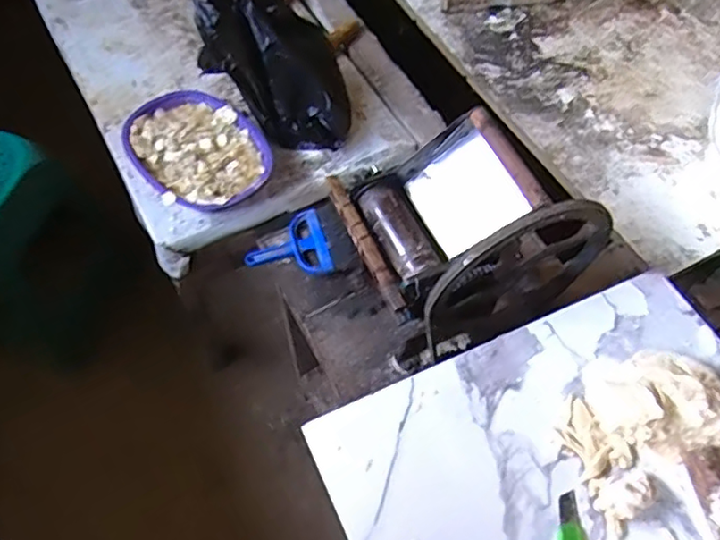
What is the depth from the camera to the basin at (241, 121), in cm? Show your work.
Edges: (123, 148), (271, 148)
Physical size across the line of sight ≈ 28.3 cm
Size in the image = 271 − 123 = 148 px
Focal length ≈ 600 px
Distance = focal length × physical size ÷ size in the image = 600 × 28.3 ÷ 148 = 114.7 cm
